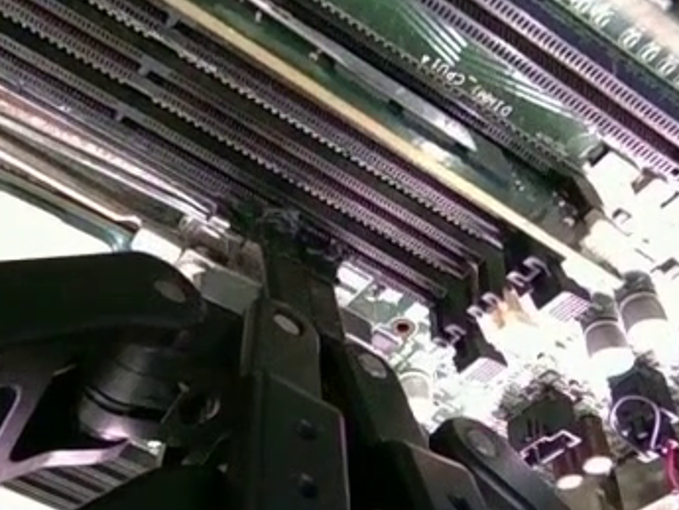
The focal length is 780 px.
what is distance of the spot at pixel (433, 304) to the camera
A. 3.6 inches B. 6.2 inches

B

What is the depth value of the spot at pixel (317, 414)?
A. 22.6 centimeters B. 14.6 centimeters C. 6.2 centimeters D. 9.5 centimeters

D

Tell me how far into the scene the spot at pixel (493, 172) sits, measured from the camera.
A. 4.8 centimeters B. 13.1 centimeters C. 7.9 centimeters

B

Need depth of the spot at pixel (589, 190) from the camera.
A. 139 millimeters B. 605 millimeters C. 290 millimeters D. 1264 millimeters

A

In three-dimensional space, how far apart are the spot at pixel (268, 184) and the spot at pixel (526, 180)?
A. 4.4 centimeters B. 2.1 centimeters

A

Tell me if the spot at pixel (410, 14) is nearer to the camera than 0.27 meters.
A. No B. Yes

B

